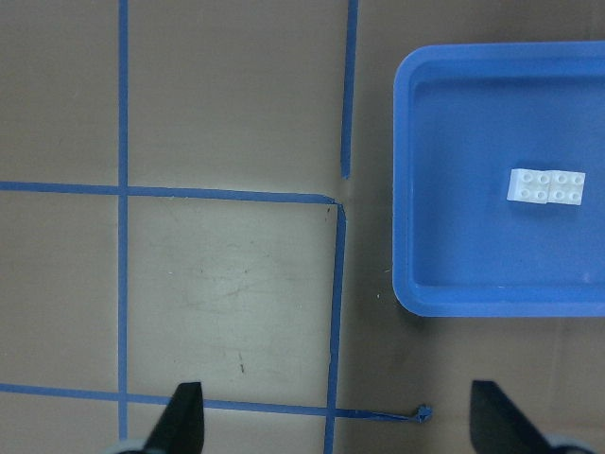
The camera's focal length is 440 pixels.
lateral move to align with the block at x=530, y=184 = right: 21.0 cm
axial distance tip to the block at x=530, y=184 = 28.8 cm
the blue tray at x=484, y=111 left/right of gripper = right
